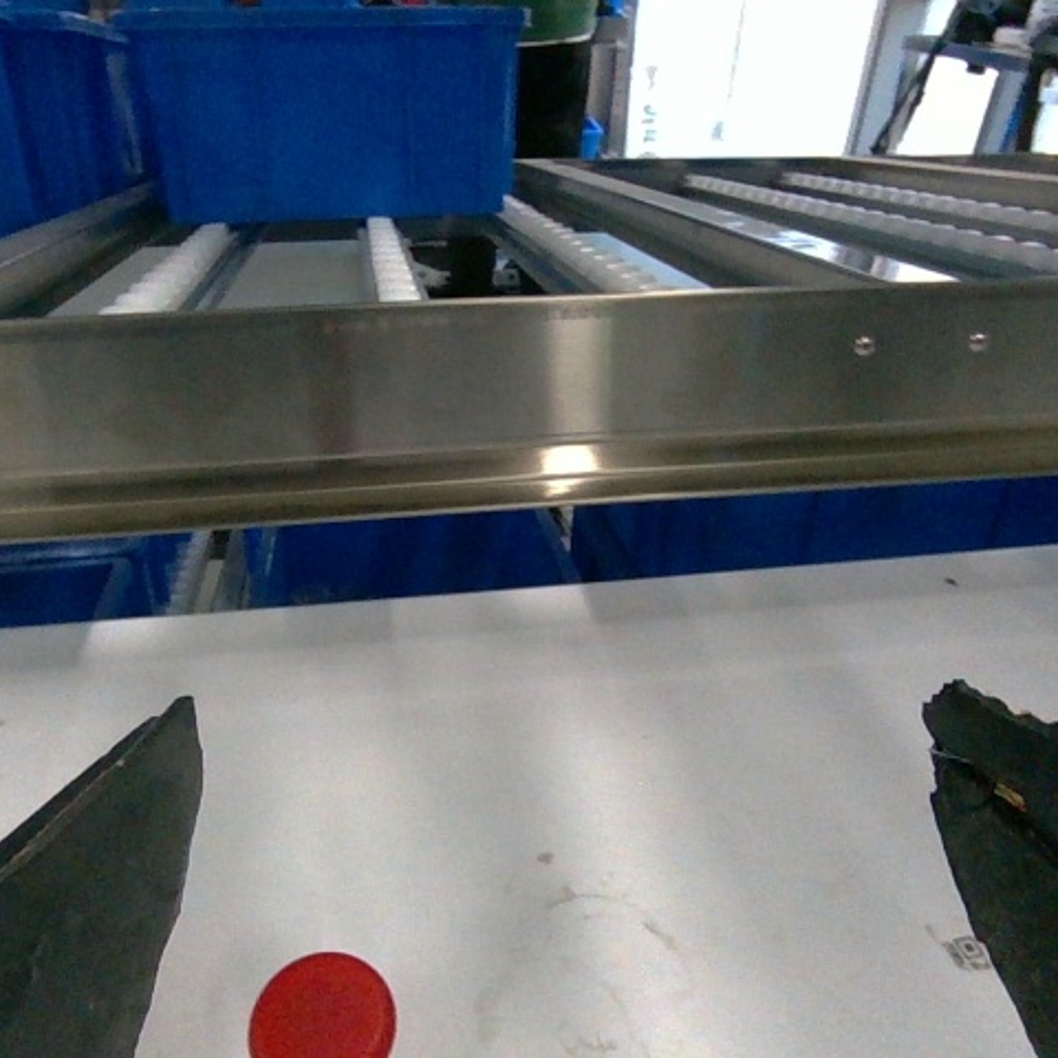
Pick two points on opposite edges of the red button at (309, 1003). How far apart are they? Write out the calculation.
Actual span ≈ 3.6 cm
Edge pixels: (254, 1003), (395, 1003)
Span in the image = 395 − 254 = 141 px
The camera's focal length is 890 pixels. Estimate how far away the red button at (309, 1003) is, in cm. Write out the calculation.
Depth = focal length × actual span ÷ span in the image = 890 × 3.6 ÷ 141 = 22.7 cm
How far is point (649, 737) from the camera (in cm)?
40.4
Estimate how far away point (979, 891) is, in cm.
9.2
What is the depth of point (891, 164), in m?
1.171
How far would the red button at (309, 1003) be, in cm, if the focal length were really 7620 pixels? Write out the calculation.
Depth = focal length × actual span ÷ span in the image = 7620 × 3.6 ÷ 141 = 194.6 cm
